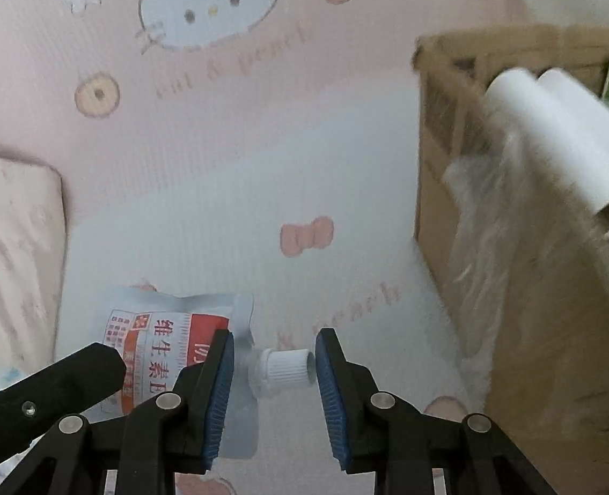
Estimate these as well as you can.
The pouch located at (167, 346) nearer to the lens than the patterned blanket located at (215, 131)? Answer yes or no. yes
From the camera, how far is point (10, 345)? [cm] 26.9
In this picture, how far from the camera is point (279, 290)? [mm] 283
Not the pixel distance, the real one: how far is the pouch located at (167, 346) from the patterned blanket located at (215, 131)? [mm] 332
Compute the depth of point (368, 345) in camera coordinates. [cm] 24.0
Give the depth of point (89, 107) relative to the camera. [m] 0.335
